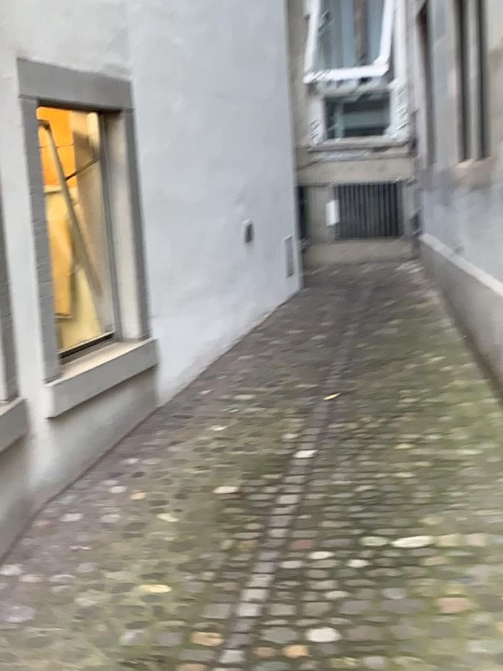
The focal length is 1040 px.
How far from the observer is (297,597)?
11.0 ft

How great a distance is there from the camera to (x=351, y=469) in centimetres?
444

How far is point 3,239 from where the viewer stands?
3989 millimetres

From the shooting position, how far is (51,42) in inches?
174

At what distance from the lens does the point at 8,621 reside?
3.33 m

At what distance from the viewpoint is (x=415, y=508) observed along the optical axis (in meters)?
3.98

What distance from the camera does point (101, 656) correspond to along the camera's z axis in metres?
3.10

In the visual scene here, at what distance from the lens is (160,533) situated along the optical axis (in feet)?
12.8

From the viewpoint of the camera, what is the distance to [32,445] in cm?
413
